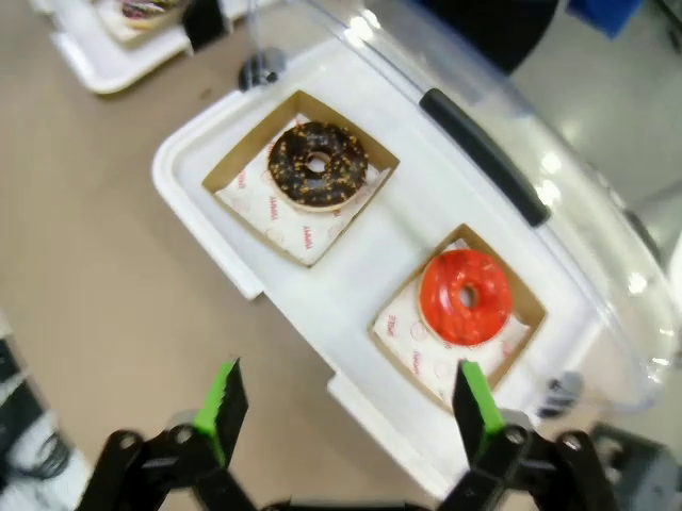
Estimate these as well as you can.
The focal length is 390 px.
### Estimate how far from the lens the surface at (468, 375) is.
4.7 in

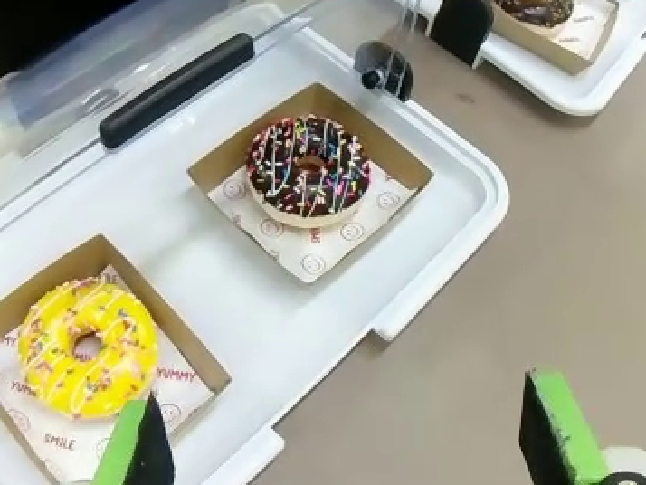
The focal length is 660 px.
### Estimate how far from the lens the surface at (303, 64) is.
22.5 in

